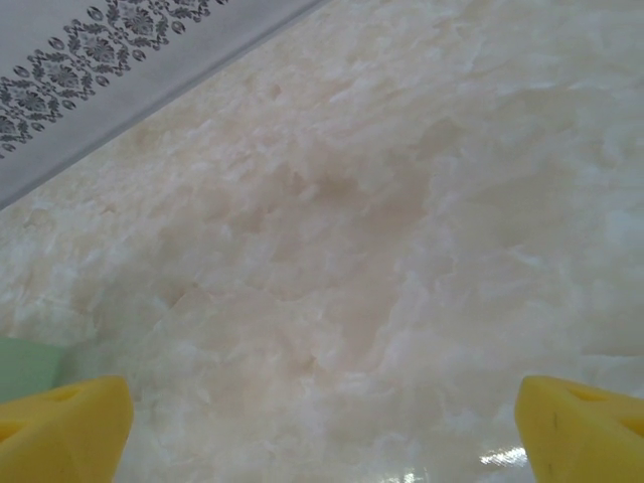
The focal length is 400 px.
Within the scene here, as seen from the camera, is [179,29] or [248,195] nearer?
[248,195]

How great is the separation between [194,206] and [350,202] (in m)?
0.156

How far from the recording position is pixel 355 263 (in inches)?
10.53

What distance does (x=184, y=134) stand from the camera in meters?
0.416

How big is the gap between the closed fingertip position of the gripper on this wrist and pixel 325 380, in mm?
157

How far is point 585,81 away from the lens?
0.248 metres

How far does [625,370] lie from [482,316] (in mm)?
67

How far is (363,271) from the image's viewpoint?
0.861ft

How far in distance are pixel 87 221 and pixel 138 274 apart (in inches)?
4.95

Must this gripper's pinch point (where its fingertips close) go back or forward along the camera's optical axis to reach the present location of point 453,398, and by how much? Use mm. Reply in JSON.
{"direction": "forward", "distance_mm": 115}

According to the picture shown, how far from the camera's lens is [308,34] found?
38.9 cm

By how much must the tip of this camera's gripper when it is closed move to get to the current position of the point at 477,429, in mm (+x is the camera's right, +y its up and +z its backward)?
(78, -57, -105)

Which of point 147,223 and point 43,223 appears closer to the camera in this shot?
point 147,223

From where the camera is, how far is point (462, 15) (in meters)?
0.314

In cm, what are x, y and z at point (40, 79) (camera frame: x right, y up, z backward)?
(-32.7, 19.3, -45.4)

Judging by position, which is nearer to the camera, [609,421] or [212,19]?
[609,421]

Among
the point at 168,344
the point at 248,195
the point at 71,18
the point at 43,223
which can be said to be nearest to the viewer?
the point at 168,344

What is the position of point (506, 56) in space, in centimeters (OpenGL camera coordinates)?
(13.2, 13.5, -28.1)

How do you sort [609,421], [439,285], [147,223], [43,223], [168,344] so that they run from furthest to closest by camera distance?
[43,223], [147,223], [168,344], [439,285], [609,421]

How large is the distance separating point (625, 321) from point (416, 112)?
190 millimetres

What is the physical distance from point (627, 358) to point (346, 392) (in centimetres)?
14.3

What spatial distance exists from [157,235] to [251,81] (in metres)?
0.181

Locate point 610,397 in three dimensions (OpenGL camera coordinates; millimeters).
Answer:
(56, -30, -76)

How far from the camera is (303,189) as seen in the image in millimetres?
314

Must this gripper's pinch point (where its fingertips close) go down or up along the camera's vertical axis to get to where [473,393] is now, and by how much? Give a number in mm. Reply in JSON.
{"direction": "down", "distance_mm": 42}

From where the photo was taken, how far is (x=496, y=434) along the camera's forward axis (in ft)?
0.637

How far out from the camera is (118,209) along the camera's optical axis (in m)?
0.411
